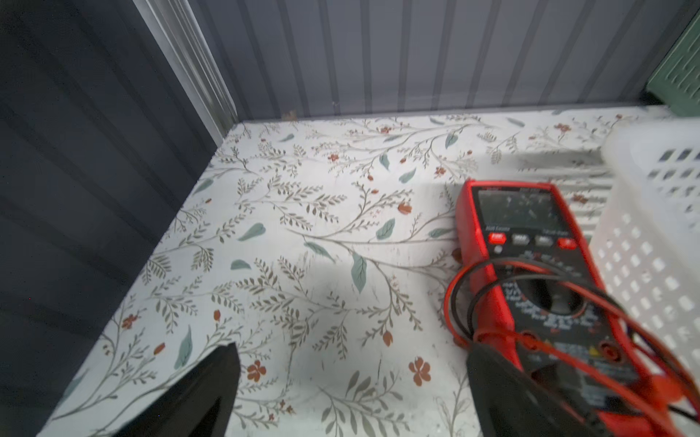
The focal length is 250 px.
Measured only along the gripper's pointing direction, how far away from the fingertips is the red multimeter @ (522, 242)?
The forward distance from the fingertips along the gripper's pointing direction to the red multimeter @ (522, 242) is 0.091 meters.

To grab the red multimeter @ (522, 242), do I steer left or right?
To reach the red multimeter @ (522, 242), the hand has to go right.

